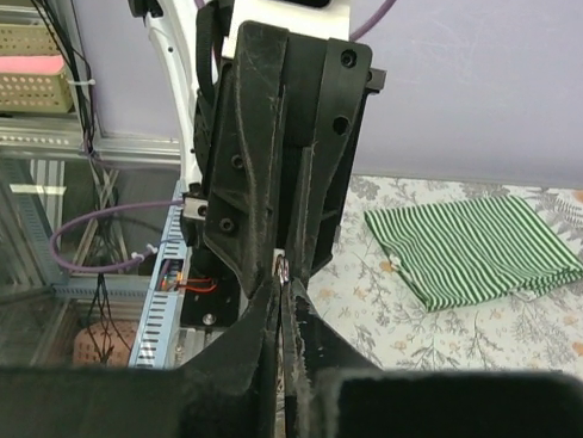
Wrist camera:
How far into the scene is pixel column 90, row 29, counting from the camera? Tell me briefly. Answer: It's roughly 71.4 cm from the lens.
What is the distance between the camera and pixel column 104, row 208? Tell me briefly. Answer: The camera is 72.9 cm from pixel column 104, row 208.
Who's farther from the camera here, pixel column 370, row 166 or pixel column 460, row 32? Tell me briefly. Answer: pixel column 370, row 166
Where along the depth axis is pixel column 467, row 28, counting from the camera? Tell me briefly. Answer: Around 72.0 cm.
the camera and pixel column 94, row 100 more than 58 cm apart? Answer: Yep
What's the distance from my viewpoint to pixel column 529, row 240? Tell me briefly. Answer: Its depth is about 71.1 cm.
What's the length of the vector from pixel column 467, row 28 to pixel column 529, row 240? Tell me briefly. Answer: Straight line: 33.8 cm.
